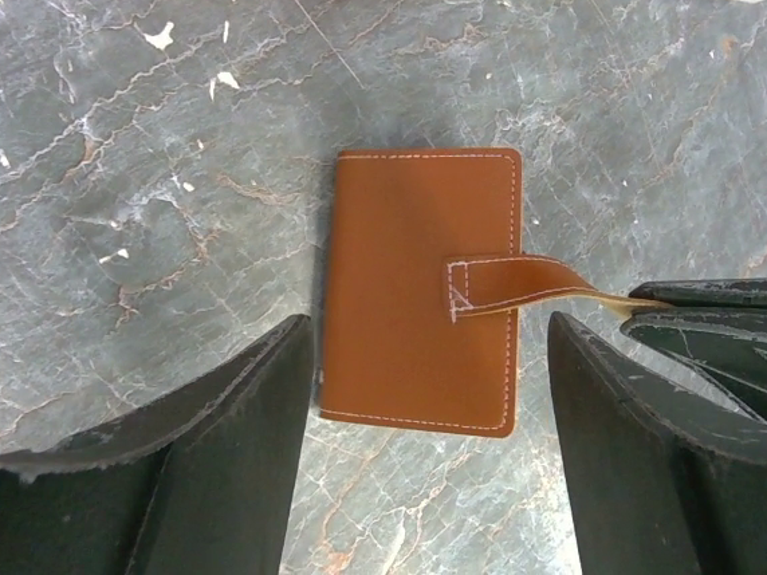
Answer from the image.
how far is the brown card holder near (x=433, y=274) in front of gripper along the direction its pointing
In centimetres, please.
5 cm
